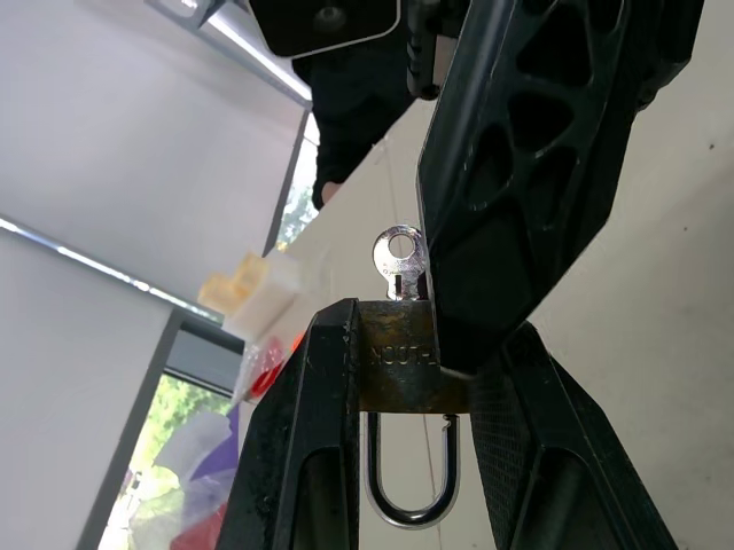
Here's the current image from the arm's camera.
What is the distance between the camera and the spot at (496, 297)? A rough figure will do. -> about 3 inches
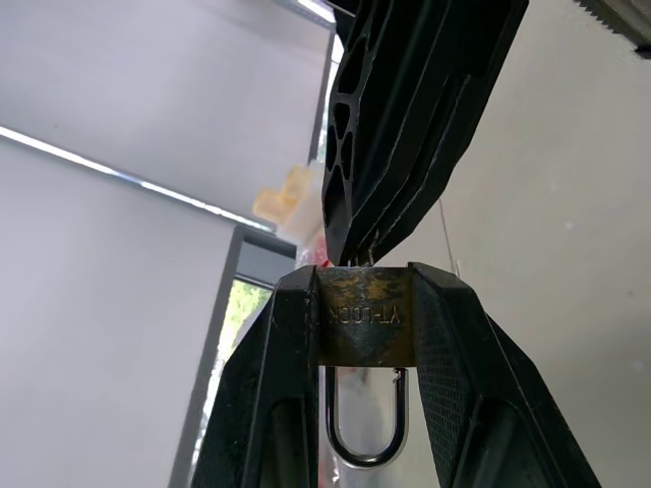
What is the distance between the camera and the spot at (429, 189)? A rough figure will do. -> about 3 inches
